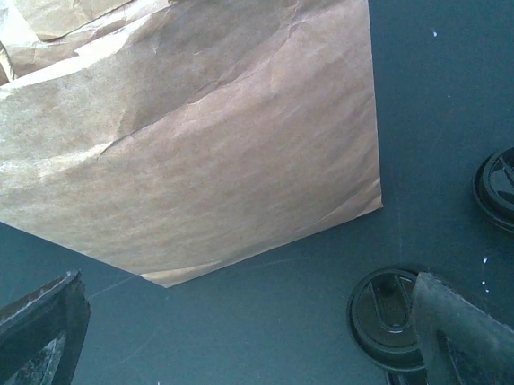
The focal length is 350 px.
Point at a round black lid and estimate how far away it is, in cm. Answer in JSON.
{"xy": [500, 185], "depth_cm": 30.7}
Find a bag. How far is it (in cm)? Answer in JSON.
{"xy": [202, 138], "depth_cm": 19.1}
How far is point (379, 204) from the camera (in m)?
0.363
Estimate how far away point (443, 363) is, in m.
0.081
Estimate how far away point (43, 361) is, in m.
0.082
